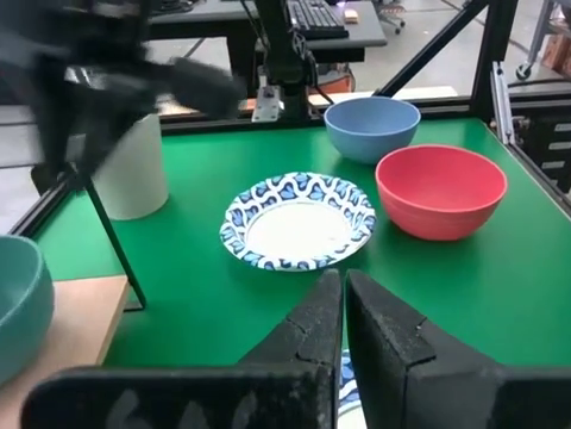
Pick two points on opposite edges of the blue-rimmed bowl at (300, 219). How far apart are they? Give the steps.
Real size ≈ 17.9 cm
Opposite edges: (223, 221), (375, 221)
Apparent size = 375 - 223 = 152 px
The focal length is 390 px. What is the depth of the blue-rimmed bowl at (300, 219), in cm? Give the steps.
Depth = focal length × real size / apparent size = 390 × 17.9 / 152 = 45.9 cm
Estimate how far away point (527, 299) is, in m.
0.39
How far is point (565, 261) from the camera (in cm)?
43.4
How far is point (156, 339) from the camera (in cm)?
38.3
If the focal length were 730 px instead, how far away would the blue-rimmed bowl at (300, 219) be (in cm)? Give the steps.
Depth = focal length × real size / apparent size = 730 × 17.9 / 152 = 86.0 cm
